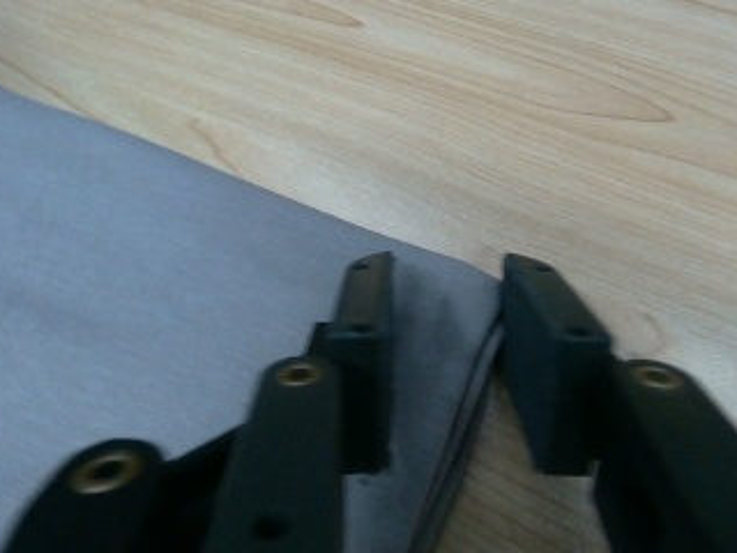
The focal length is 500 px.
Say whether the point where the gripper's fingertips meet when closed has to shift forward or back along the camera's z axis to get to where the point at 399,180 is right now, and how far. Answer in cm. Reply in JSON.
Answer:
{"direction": "forward", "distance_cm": 2.3}

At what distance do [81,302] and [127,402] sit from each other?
27mm

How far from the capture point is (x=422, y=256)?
0.382 ft

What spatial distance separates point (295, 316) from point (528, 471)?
56 millimetres

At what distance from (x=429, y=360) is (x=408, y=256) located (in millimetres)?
31

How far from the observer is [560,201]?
12.5 cm

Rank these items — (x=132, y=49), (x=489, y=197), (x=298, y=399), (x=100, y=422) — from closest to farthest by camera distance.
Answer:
(x=298, y=399)
(x=100, y=422)
(x=489, y=197)
(x=132, y=49)

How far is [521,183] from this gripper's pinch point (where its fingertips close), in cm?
4.3

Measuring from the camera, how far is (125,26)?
178mm

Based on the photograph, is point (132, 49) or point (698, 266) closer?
point (698, 266)

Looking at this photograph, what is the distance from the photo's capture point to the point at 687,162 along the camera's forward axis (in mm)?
125

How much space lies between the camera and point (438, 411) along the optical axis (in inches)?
3.42

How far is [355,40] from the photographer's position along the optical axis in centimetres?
16.1

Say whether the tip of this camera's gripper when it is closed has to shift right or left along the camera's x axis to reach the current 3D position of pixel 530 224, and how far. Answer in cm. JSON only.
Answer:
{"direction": "right", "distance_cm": 2.5}

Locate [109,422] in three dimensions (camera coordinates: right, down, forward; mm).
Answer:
(-47, 27, 94)

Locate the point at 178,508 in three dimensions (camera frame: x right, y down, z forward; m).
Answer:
(-0.023, 0.028, 0.062)

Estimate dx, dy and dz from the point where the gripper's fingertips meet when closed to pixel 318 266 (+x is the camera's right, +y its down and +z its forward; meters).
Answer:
(-0.027, -0.009, 0.005)

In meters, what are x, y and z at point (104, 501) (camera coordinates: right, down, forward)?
(-0.028, 0.024, 0.055)

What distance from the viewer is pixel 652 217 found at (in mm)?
120

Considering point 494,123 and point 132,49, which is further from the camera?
point 132,49

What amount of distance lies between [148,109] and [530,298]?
135 mm

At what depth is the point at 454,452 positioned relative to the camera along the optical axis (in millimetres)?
88

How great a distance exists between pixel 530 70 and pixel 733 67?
0.188 feet

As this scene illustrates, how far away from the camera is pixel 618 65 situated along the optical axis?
0.142 metres

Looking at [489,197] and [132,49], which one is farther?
[132,49]

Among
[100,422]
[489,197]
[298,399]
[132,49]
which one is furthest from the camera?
[132,49]

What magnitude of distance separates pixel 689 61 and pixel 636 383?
0.122 metres
